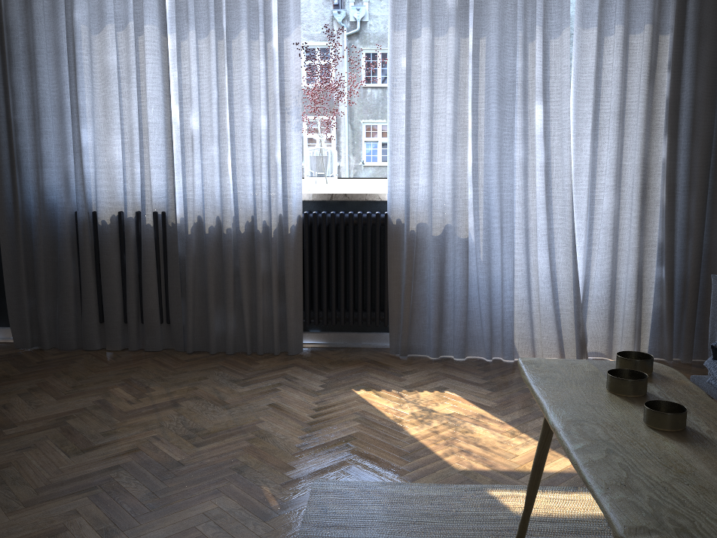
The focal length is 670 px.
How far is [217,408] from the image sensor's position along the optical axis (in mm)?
2709

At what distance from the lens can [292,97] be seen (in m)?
3.31

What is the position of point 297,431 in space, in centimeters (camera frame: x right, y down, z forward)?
(-23, 60, 246)

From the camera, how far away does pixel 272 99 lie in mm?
3283

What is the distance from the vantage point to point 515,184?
3285 mm

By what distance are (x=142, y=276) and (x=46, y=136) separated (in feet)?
2.86

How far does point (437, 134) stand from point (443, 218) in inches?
16.3

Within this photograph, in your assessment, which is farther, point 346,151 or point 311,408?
point 346,151

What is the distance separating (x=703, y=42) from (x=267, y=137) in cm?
212

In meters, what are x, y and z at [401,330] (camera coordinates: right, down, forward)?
(0.22, 0.31, 3.42)

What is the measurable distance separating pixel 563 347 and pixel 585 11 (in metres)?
1.62

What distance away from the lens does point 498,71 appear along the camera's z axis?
3.23 m

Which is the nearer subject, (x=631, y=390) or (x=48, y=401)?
(x=631, y=390)

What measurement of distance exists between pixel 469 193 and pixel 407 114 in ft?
1.61

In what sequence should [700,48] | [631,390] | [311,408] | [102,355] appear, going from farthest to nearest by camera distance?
[102,355] > [700,48] > [311,408] > [631,390]

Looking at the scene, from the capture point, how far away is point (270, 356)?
3.47 m

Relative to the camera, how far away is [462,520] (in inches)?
71.7

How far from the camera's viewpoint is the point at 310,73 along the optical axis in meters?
3.68

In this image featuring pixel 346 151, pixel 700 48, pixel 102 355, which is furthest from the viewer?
pixel 346 151

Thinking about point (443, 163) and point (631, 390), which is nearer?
point (631, 390)

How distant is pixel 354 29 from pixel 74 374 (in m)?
2.28

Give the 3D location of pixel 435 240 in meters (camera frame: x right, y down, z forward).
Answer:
(0.39, -0.14, 3.33)

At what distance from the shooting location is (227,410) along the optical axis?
2.68 metres
